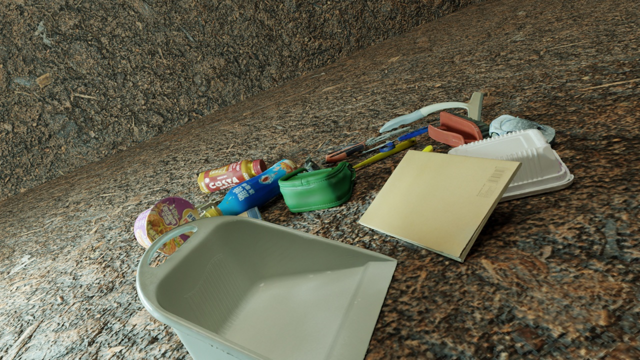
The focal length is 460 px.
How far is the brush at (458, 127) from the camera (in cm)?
85.3
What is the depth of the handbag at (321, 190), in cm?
86.9
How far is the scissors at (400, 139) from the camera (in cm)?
97.7
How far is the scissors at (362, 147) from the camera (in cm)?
102.0
